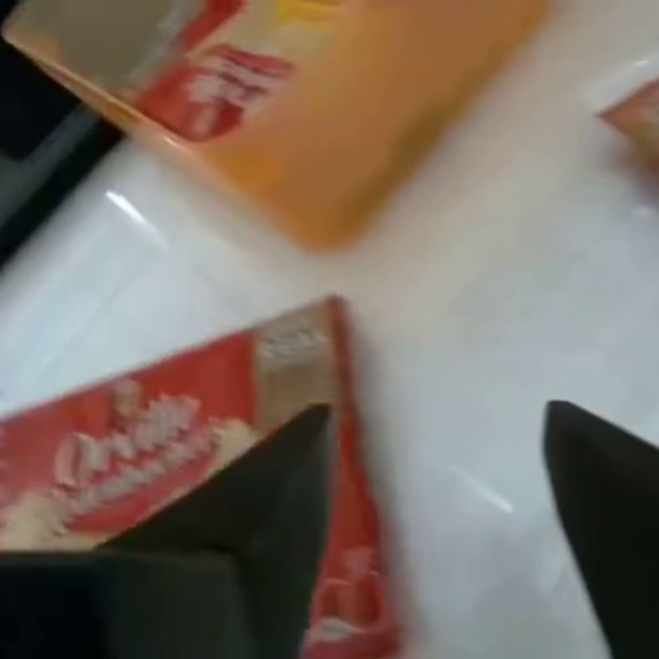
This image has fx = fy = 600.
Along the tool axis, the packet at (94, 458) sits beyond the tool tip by 7.2 centimeters.
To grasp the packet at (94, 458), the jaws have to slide left.
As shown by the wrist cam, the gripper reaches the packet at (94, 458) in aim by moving down.
